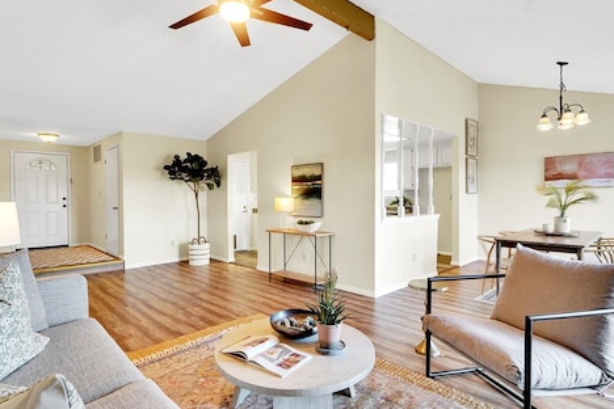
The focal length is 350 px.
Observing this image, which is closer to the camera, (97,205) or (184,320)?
(184,320)

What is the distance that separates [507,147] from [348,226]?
138 inches

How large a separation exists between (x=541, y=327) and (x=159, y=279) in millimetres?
4497

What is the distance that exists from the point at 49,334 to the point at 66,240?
6.93 m

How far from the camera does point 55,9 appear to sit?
3089 mm

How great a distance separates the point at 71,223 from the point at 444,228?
7.84 meters

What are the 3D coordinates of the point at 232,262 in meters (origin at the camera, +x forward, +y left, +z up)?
(6.15, 1.31, -1.02)

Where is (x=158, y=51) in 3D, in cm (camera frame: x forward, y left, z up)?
(393, 169, 173)

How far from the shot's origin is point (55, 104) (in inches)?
181

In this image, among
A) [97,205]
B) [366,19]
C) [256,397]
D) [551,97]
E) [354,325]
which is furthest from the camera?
[97,205]

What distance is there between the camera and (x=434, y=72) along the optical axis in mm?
5073

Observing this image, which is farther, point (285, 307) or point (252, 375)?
point (285, 307)

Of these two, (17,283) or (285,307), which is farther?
(285,307)

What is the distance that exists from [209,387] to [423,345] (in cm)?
159

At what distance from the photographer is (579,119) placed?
419 cm

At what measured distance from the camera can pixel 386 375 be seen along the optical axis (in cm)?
232

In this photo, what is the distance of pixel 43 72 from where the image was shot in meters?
3.90

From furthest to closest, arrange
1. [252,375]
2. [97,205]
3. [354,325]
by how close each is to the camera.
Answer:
[97,205] > [354,325] > [252,375]

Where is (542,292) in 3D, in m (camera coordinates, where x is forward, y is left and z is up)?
(2.10, -1.36, -0.51)

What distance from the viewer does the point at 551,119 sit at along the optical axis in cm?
554

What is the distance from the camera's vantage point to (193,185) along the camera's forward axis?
21.2 ft

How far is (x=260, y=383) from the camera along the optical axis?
1530 mm

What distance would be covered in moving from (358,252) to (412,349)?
162cm
